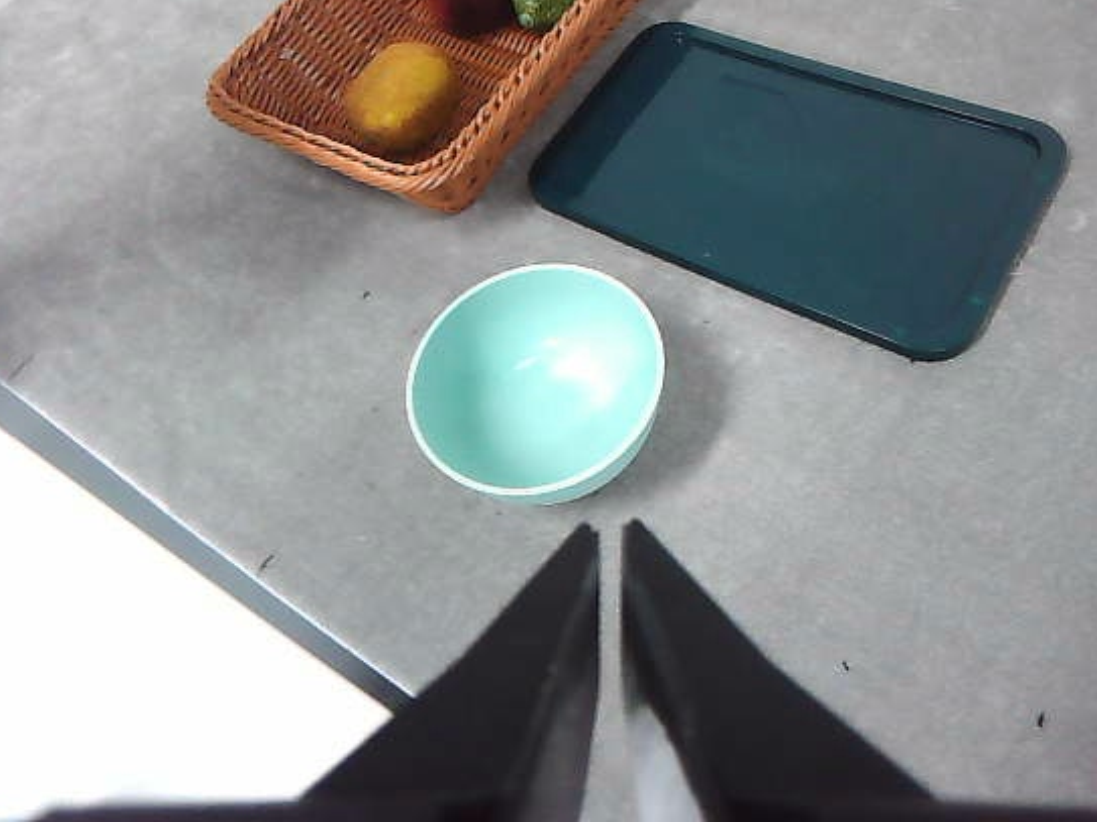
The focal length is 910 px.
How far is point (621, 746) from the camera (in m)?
0.373
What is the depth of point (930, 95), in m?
0.518
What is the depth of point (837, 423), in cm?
43.1
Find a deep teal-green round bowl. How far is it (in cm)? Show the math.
Position in the image: (536, 378)
Edge pixels: (506, 497), (564, 266)
Size in the image = sqrt((564 - 506)^2 + (497 - 266)^2) = 238 px
Physical size ≈ 11.3 cm
Distance from the camera = focal length * physical size / size in the image = 910 * 11.3 / 238 = 43.2 cm
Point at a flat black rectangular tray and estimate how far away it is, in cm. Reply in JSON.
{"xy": [803, 184], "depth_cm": 50.4}
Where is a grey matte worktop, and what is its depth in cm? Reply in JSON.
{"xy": [1075, 518], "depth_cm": 39.0}
